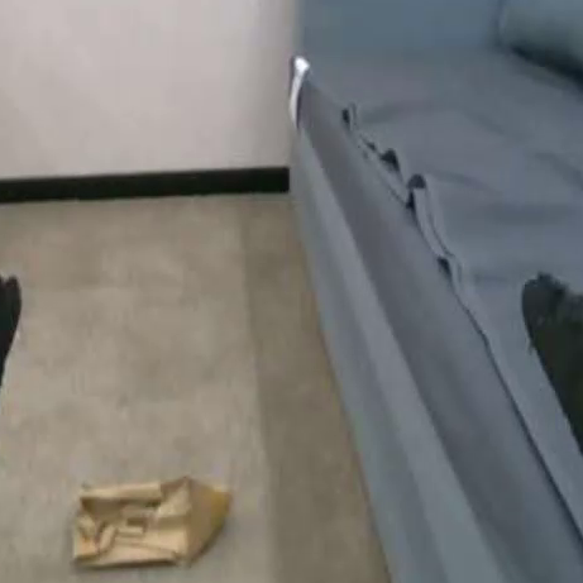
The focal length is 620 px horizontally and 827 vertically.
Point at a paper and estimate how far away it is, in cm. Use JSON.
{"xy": [134, 522], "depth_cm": 69.9}
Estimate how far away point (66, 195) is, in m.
1.487
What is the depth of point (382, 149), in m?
0.688
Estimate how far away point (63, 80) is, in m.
1.398
